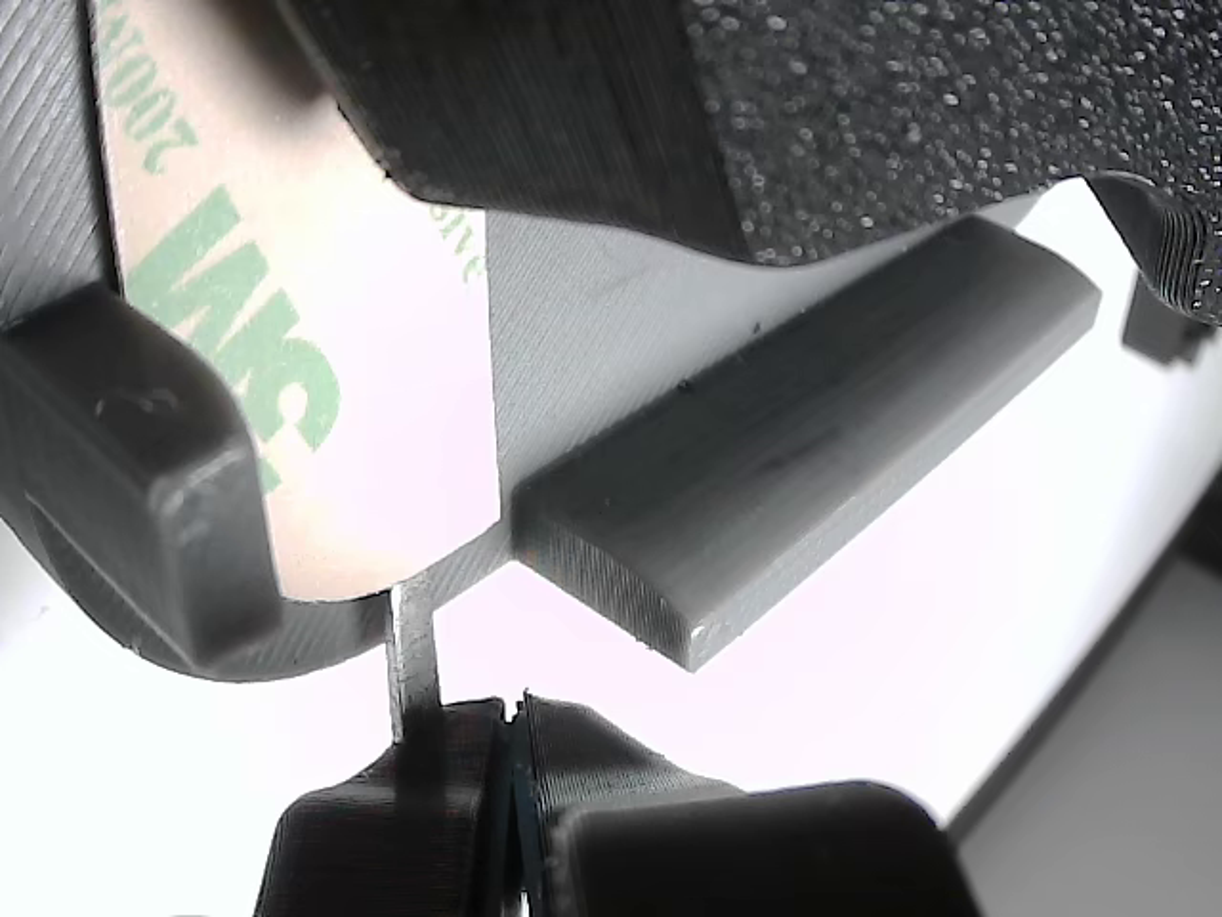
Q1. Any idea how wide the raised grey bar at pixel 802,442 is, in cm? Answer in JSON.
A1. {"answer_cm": 2.3}

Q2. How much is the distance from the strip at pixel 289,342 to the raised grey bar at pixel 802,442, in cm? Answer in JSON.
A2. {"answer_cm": 5.8}

